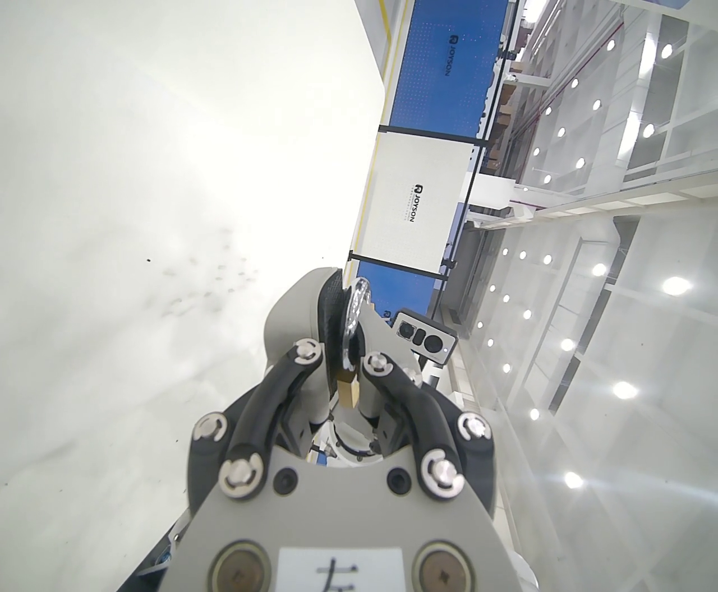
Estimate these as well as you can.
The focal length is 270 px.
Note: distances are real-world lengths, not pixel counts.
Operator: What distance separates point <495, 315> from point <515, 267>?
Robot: 1.36 meters
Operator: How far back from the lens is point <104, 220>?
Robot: 0.13 meters
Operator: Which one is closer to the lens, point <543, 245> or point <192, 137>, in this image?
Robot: point <192, 137>
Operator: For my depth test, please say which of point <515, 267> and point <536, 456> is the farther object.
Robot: point <515, 267>
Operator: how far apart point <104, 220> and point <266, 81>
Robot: 0.16 meters
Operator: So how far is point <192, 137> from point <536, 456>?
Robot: 7.10 meters
